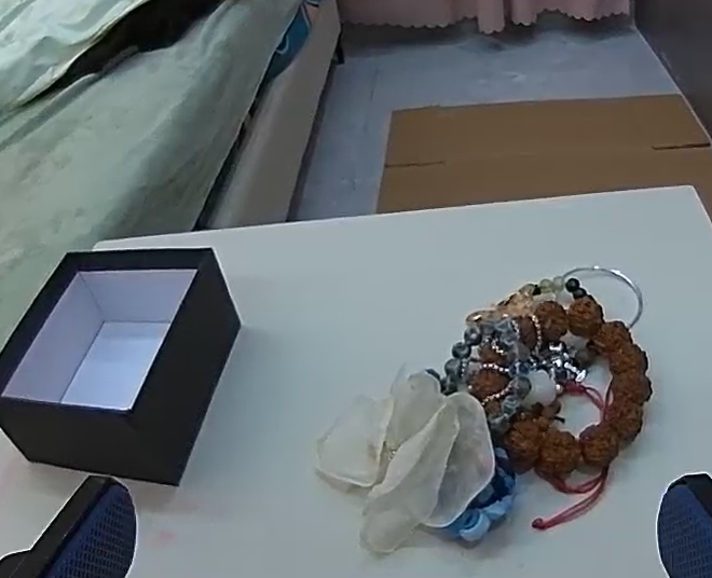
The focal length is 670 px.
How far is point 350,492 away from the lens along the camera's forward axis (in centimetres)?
29.5

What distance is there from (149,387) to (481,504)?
15.5 cm

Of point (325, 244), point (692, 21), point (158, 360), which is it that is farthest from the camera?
point (692, 21)

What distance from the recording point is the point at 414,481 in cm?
27.0

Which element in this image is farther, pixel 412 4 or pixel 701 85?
pixel 412 4

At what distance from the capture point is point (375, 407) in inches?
12.85

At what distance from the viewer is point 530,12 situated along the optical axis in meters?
1.619

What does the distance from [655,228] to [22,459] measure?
0.405 metres

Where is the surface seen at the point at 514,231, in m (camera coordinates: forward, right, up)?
(0.408, 0.099, 0.036)

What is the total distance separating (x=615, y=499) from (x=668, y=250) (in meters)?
0.171

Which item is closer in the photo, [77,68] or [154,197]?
[154,197]

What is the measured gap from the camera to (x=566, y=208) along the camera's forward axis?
41.4cm

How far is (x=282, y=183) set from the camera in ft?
3.461

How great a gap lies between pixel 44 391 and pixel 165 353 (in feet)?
0.348

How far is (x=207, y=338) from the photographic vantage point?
0.352 metres

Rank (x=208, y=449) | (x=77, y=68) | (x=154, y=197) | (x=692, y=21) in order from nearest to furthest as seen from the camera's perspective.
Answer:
1. (x=208, y=449)
2. (x=154, y=197)
3. (x=77, y=68)
4. (x=692, y=21)

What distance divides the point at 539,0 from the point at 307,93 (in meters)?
0.766

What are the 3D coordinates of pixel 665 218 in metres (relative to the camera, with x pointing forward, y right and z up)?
(0.387, 0.195, 0.045)

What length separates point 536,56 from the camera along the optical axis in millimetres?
1600

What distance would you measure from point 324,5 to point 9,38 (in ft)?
2.511

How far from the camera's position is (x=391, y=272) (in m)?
0.404

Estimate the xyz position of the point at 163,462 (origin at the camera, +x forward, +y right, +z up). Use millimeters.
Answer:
(301, -93, -82)

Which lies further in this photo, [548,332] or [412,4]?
[412,4]
